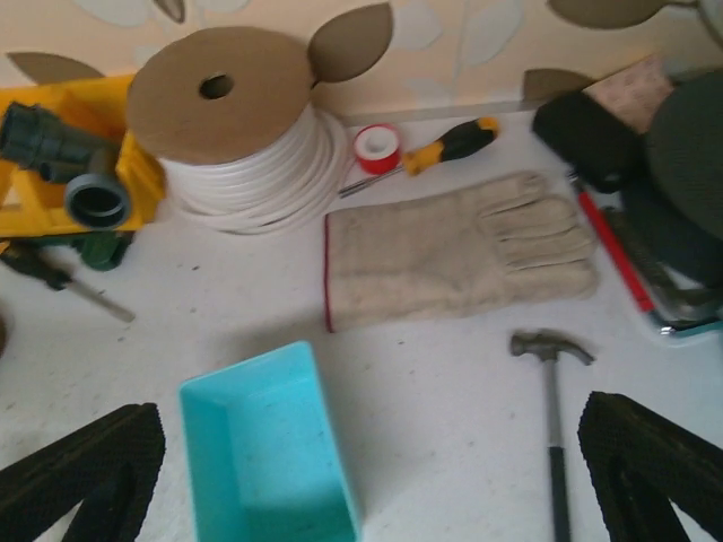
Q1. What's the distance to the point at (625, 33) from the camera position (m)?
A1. ~0.444 m

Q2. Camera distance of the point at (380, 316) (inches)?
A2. ~15.6 in

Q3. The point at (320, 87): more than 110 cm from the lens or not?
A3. No

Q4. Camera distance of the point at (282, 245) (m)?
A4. ~0.458 m

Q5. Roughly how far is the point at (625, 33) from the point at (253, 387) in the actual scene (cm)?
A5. ~50.4 cm

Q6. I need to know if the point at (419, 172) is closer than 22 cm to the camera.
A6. No

